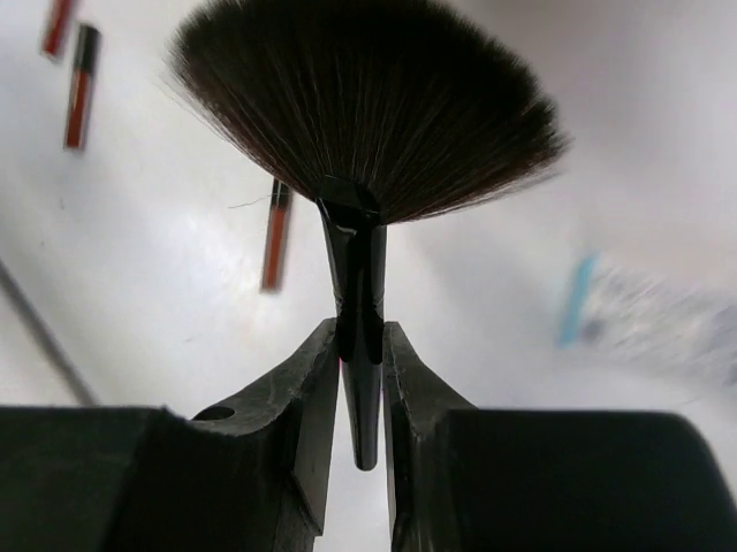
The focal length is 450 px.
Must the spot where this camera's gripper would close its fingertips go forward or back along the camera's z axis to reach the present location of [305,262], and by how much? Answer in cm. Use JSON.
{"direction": "forward", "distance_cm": 20.7}

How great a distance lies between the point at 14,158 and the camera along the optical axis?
15.40 inches

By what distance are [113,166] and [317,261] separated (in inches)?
7.64

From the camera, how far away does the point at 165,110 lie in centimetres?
36.6

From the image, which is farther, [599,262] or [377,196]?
[599,262]

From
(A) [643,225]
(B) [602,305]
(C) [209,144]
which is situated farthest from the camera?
(C) [209,144]

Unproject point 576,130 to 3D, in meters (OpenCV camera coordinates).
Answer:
(0.140, -0.101, 0.318)

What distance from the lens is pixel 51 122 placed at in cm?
38.3

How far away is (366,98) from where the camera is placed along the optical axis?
9.5cm

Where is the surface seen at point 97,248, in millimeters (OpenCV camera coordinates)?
(-242, -20, 385)

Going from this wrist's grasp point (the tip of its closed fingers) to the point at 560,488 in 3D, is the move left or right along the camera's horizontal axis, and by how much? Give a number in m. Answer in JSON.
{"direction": "right", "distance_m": 0.018}

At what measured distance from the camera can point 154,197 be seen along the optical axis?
37.2 cm

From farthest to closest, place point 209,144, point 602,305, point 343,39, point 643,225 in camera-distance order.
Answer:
point 209,144 → point 643,225 → point 602,305 → point 343,39

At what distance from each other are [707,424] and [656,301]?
11.6 centimetres

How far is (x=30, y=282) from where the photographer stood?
398mm

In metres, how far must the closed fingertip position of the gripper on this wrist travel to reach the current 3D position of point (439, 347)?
0.205

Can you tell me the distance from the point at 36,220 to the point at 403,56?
0.429m

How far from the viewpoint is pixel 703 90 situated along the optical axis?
30.3 cm

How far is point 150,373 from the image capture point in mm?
385

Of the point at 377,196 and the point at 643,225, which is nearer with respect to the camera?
the point at 377,196

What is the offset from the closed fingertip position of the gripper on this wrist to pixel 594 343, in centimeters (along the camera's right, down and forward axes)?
(14.6, 2.7, 14.2)

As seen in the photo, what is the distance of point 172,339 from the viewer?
14.93 inches

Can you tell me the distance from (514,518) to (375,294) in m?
0.100

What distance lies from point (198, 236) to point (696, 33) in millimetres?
390

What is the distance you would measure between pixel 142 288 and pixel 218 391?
0.109 metres

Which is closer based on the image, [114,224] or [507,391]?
[507,391]

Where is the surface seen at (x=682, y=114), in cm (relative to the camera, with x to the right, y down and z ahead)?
(20.8, -10.9, 30.6)
